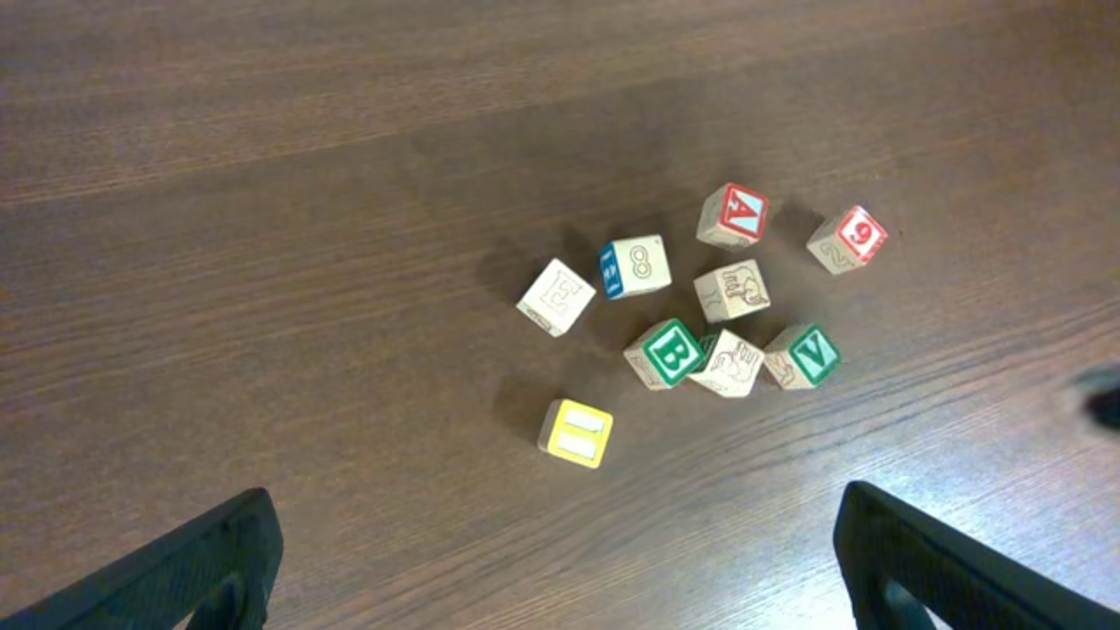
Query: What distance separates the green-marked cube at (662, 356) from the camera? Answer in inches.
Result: 12.8
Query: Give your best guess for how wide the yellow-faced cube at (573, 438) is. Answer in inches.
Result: 1.4
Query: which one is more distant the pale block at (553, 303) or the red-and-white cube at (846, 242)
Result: red-and-white cube
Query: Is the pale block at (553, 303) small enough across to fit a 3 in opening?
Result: yes
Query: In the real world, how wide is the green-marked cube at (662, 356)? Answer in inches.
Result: 1.5
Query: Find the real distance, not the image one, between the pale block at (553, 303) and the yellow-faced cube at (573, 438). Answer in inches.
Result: 2.9
